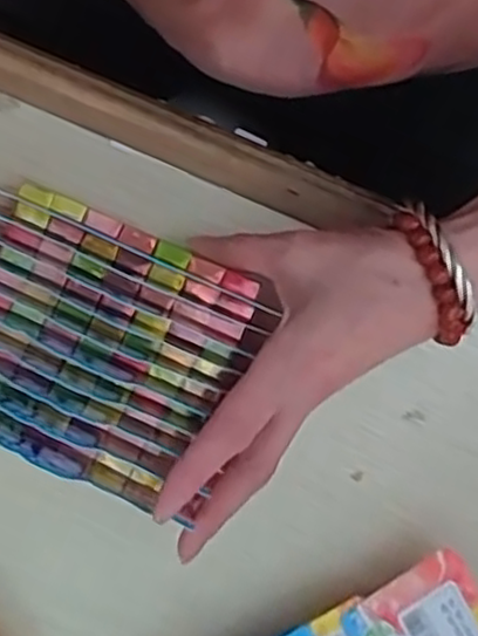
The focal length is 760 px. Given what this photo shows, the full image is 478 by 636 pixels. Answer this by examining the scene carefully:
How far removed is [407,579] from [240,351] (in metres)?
0.124

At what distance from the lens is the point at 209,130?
1.234ft

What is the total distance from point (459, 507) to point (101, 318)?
0.642 ft

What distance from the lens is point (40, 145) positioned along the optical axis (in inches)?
15.01

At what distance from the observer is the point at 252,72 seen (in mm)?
298

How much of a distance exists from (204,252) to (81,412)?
91mm

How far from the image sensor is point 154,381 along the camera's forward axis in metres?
0.344

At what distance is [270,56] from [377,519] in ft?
0.731

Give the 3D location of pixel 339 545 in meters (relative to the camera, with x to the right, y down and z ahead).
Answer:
(0.043, 0.102, 0.377)

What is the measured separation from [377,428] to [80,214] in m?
0.181

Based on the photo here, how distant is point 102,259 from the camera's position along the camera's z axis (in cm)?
34.2

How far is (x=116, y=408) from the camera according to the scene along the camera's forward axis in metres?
0.341

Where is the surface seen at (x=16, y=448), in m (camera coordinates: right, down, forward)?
(-0.090, 0.051, 0.304)

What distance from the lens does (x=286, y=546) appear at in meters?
0.373

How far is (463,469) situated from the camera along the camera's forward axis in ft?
1.316

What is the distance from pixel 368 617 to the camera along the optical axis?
14.35 inches

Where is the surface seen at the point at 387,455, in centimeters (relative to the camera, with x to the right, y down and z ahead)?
(6.9, 6.4, 39.5)
